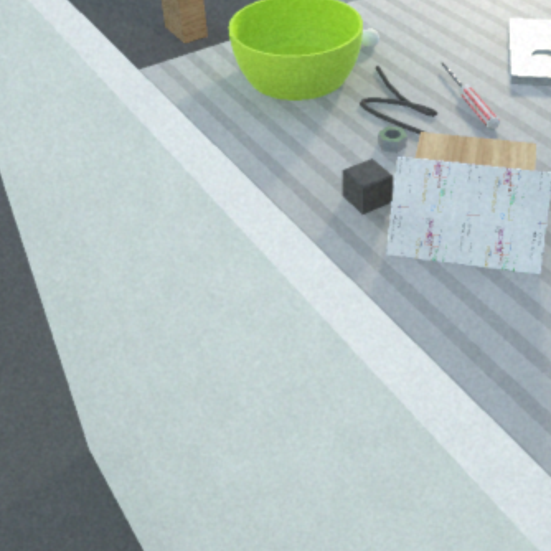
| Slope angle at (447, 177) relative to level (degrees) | 51 |
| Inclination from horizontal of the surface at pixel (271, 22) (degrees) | 78 |
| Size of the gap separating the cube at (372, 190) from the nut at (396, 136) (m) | 0.06 |
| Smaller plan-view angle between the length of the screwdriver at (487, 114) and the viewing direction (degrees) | 12 |
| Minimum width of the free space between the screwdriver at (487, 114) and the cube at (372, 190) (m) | 0.15 |
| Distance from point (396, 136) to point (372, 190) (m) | 0.12 |
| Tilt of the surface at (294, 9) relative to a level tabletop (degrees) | 84 |
